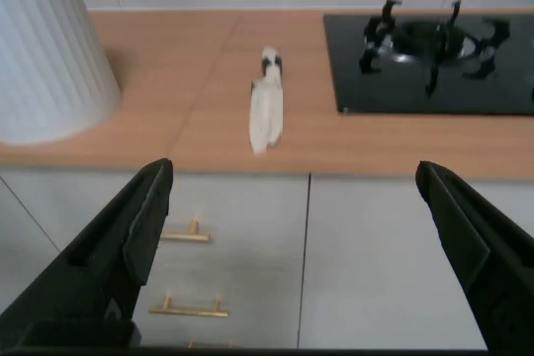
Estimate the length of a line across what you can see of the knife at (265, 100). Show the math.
Physical span ≈ 4.0 cm
Edges: (250, 100), (283, 100)
Apparent span = 283 − 250 = 33 px
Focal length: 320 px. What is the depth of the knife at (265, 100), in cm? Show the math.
Depth = focal length × physical span ÷ apparent span = 320 × 4.0 ÷ 33 = 38.8 cm
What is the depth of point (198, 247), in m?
0.445
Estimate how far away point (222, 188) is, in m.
0.348
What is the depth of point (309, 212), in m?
0.370
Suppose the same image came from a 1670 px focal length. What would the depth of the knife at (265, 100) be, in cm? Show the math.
Depth = focal length × physical span ÷ apparent span = 1670 × 4.0 ÷ 33 = 202.4 cm
